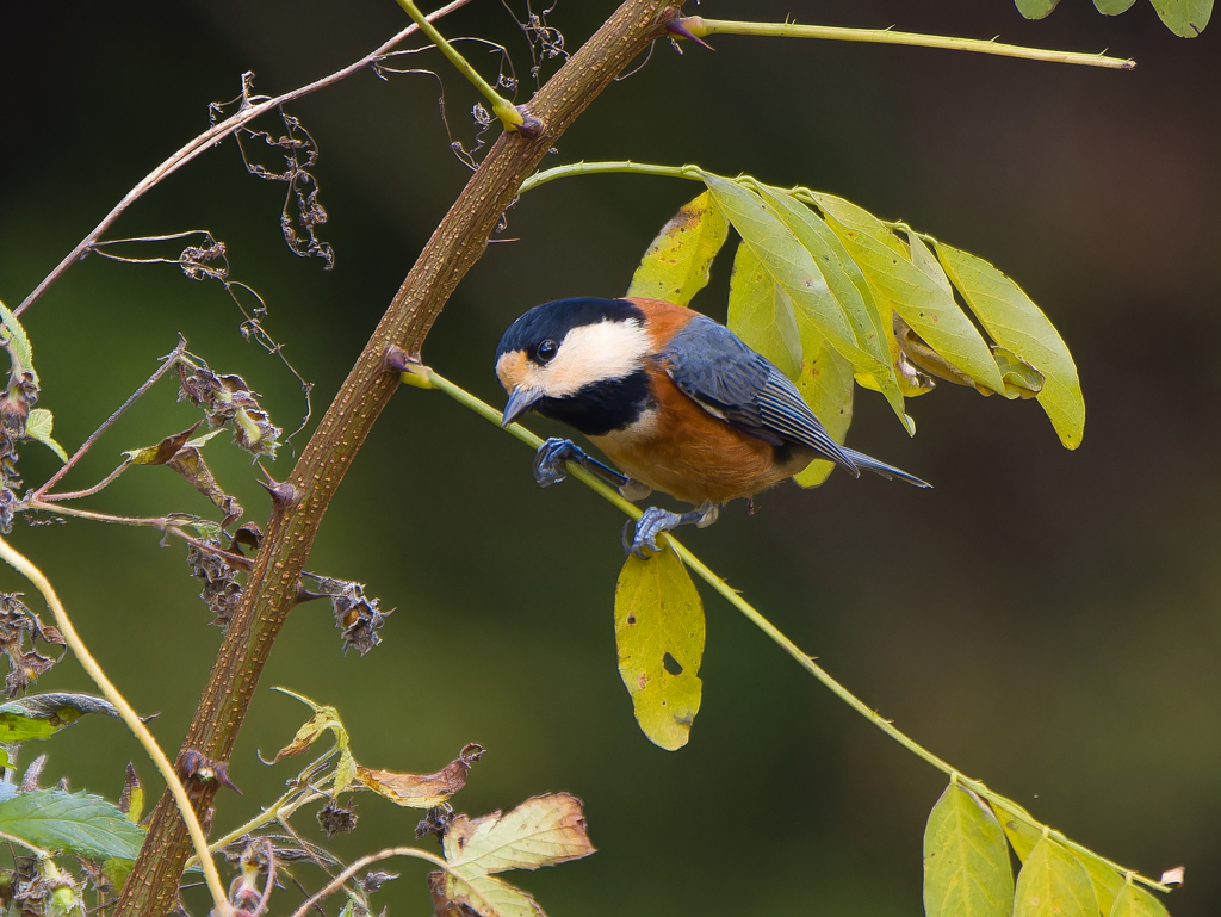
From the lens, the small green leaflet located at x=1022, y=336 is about 40.5 centimetres away.
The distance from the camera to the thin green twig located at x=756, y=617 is 38.7 centimetres.
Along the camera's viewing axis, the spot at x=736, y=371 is 51.9 centimetres out.
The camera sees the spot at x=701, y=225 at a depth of 44.8 centimetres.
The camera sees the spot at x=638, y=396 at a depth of 51.1 centimetres.
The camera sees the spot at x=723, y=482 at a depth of 53.0 centimetres.
